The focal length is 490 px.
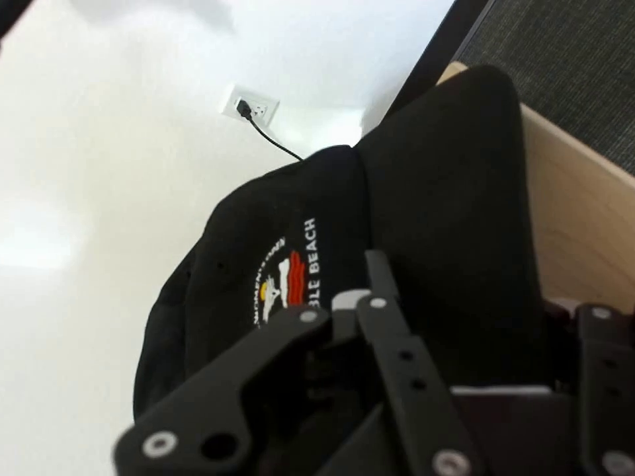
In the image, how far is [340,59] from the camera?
107.4 cm

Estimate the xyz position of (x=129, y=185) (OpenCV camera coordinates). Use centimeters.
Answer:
(-40.4, -11.3, 106.1)

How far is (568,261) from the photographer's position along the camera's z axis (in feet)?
0.537

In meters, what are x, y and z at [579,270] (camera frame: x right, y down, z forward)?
(0.088, 0.011, 0.161)

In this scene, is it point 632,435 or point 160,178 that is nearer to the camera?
point 632,435

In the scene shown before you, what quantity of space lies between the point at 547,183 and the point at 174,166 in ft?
3.275

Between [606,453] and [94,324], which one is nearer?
[606,453]

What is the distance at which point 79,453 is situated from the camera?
825mm

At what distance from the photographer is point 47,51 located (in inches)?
33.22

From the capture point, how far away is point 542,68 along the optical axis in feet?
3.313

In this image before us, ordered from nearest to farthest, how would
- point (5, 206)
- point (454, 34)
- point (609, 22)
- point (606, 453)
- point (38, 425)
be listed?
point (606, 453) → point (38, 425) → point (609, 22) → point (5, 206) → point (454, 34)

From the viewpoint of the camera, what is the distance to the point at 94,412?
2.920 feet

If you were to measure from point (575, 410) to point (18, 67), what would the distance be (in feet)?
3.247

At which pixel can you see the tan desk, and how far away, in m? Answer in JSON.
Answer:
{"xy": [610, 258], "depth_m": 0.153}

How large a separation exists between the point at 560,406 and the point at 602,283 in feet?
0.285

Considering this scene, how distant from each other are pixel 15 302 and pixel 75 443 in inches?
13.00

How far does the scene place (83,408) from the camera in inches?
34.92

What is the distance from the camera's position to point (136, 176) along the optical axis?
1.055 m
